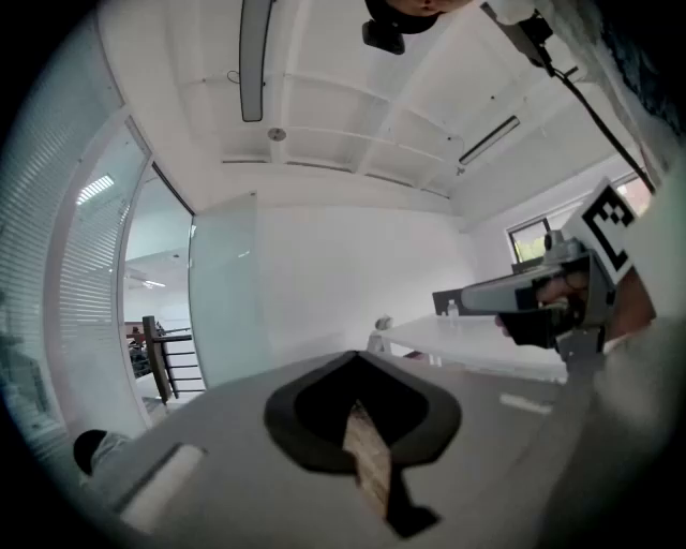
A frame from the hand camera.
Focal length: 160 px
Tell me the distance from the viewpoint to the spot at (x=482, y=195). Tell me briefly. From the viewpoint of this photo, the spot at (x=482, y=195) is 2706 millimetres away.
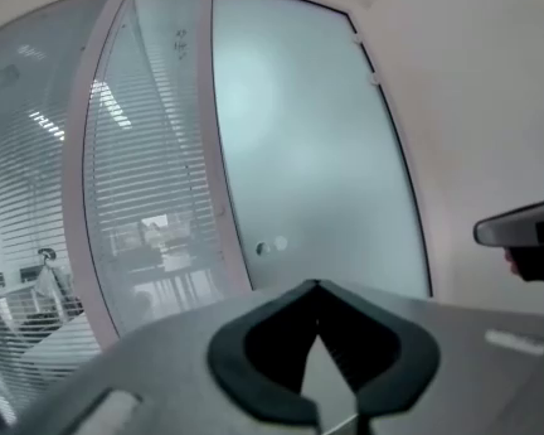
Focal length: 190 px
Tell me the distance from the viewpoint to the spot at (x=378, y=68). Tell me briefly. From the viewpoint of this photo, the spot at (x=378, y=68) is 691 millimetres away.
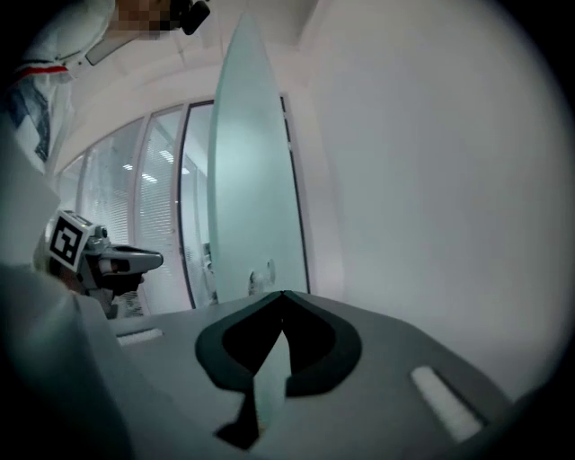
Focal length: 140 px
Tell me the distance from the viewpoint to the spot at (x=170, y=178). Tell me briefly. From the viewpoint of this photo, the spot at (x=170, y=178) is 777 millimetres away.
